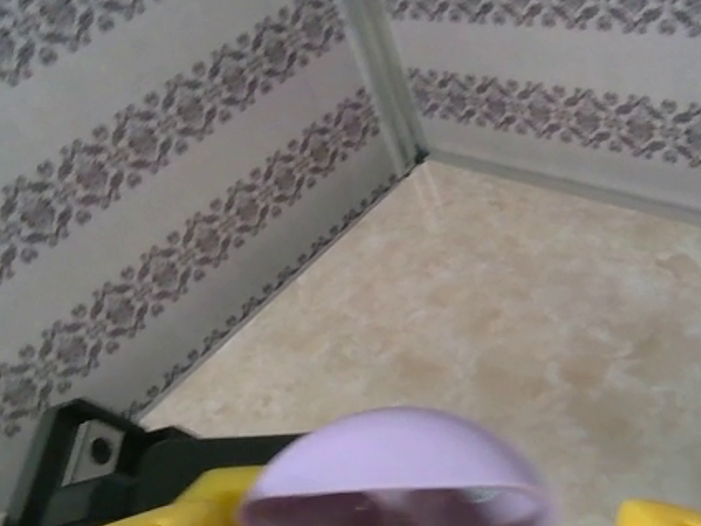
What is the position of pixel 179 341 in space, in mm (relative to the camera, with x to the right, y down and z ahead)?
(-194, 90, 764)

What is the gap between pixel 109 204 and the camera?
66.9 cm

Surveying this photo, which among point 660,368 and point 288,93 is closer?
point 660,368

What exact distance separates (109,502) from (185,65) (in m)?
0.616

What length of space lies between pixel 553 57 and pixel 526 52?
32 mm

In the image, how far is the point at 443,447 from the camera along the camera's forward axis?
92mm

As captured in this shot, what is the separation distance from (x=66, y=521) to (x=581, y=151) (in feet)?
2.197

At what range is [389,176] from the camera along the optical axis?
0.912m

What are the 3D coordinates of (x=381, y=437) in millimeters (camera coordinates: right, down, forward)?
(5, 26, 95)

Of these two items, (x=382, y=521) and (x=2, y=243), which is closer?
(x=382, y=521)

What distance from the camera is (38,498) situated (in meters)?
0.138

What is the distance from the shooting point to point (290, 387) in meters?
0.631

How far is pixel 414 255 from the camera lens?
0.713 metres

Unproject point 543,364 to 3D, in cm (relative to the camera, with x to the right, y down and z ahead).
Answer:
(16.5, 8.7, 54.2)

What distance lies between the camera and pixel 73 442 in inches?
5.80

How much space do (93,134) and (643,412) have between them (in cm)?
54.7

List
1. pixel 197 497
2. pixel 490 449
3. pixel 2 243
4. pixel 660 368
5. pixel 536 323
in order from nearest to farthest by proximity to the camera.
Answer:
1. pixel 490 449
2. pixel 197 497
3. pixel 660 368
4. pixel 536 323
5. pixel 2 243

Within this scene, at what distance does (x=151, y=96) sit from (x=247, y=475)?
0.610 m

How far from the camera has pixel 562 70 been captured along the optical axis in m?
0.647

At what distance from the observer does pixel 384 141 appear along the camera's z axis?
88.7 cm

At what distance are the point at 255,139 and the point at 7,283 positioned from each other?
292mm

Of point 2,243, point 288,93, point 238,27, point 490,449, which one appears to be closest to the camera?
point 490,449

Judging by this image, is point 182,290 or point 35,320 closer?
point 35,320
